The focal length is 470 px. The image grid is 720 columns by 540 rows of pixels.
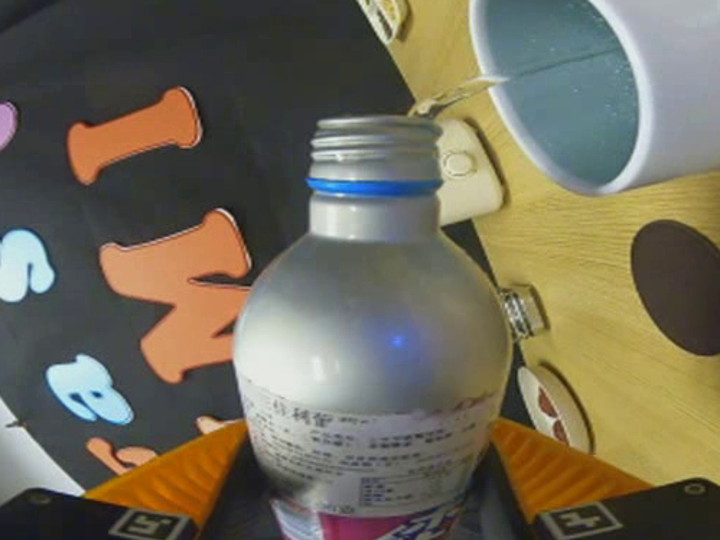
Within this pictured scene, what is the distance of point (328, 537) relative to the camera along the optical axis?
109 millimetres

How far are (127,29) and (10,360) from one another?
0.864 metres

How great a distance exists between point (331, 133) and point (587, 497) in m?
0.108

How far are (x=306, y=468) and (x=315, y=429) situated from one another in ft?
0.052

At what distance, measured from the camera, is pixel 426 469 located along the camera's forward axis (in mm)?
96

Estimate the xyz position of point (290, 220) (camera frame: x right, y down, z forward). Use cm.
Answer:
(-12.1, -10.0, 81.8)

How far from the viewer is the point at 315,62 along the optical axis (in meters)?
0.752

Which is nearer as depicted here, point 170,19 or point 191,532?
point 191,532

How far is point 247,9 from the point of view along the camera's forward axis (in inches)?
28.13

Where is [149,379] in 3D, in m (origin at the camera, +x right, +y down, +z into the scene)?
(-0.427, 0.258, 0.873)

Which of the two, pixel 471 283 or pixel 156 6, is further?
pixel 156 6

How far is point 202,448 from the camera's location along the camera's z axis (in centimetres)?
11.7

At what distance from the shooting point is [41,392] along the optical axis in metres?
0.873

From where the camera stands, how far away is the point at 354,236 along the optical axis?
9.5 cm

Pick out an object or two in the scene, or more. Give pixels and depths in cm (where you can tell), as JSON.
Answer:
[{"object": "white cup", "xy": [686, 62]}, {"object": "dark round coaster", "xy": [686, 288]}, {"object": "bottle", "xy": [371, 351], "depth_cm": 8.6}]

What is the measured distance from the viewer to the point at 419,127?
0.300 ft

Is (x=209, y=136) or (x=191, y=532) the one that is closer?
(x=191, y=532)

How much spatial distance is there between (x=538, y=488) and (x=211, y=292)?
0.809 meters
